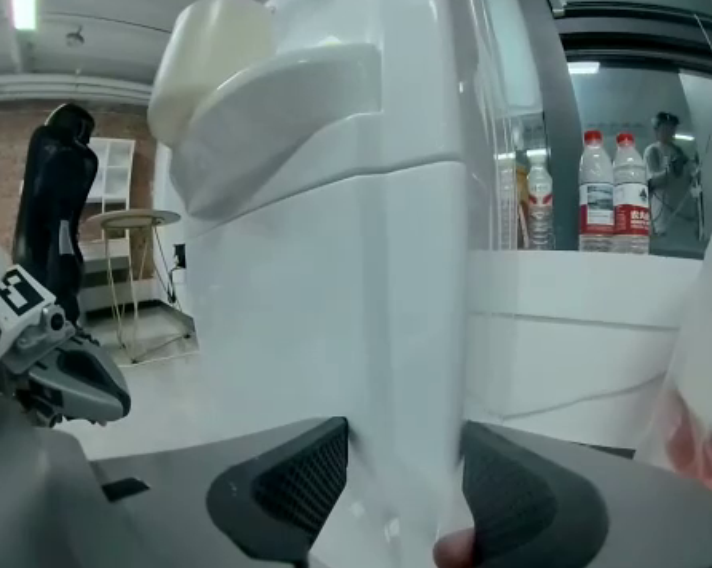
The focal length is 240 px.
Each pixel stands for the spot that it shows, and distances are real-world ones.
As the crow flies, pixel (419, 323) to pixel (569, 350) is 12.6 inches.
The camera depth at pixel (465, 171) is 2.8 inches.
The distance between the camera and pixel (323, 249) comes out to 4.1 inches.
